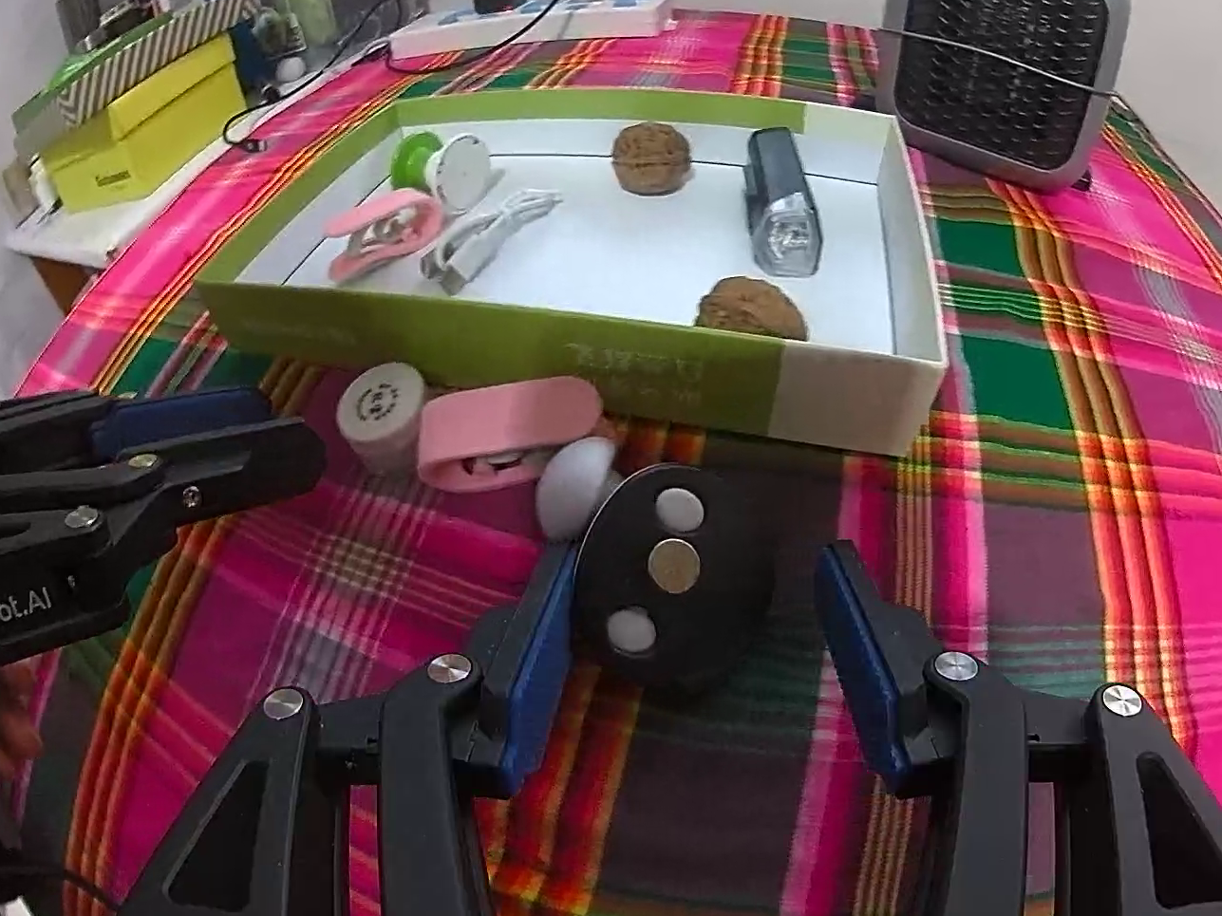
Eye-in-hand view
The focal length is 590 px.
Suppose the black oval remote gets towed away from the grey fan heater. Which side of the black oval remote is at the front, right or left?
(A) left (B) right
(A)
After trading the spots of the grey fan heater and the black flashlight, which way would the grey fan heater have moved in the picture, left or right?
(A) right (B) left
(B)
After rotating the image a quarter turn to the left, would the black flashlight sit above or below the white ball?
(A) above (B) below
(A)
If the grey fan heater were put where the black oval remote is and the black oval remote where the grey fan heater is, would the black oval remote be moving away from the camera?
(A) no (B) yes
(B)
